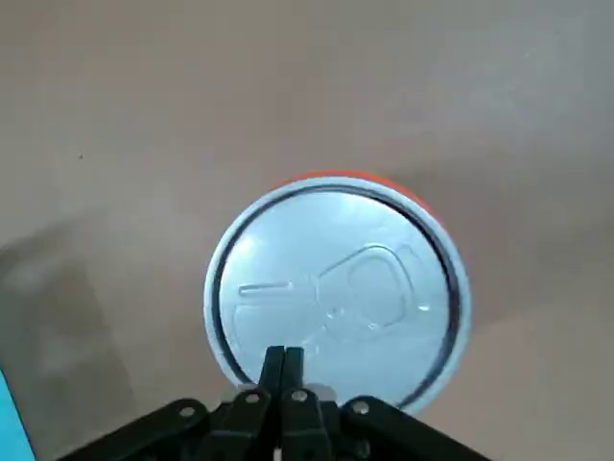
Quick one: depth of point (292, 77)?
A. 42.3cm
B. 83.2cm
A
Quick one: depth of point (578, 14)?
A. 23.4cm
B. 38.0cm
B
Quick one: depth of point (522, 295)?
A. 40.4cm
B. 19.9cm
A
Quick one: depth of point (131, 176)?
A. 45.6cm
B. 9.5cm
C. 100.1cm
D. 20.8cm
A
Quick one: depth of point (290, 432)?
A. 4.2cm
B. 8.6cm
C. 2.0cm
B
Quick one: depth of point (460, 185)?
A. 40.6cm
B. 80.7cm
A
